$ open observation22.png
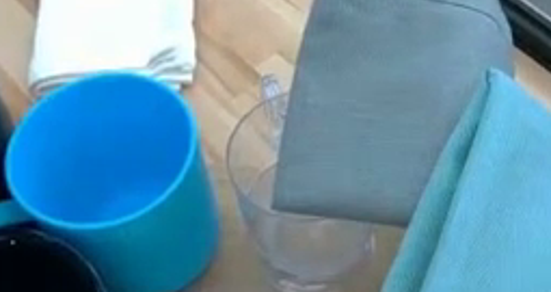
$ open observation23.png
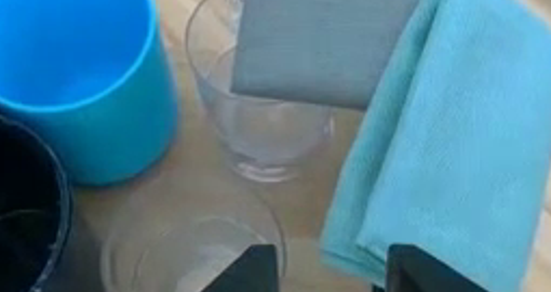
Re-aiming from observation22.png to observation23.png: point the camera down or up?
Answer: down
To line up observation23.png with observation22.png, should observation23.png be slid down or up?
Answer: down
